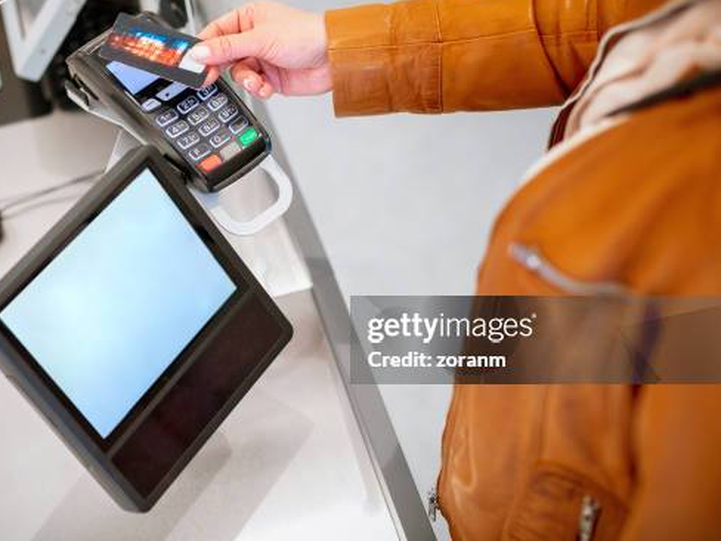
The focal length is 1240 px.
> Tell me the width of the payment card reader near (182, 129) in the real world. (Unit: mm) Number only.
75
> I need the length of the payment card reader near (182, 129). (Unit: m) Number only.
0.204
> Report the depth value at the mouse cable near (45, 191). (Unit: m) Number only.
1.181
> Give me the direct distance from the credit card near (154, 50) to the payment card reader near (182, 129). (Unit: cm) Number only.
7.0
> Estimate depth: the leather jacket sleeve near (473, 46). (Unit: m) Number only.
0.993
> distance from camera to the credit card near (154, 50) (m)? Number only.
0.982
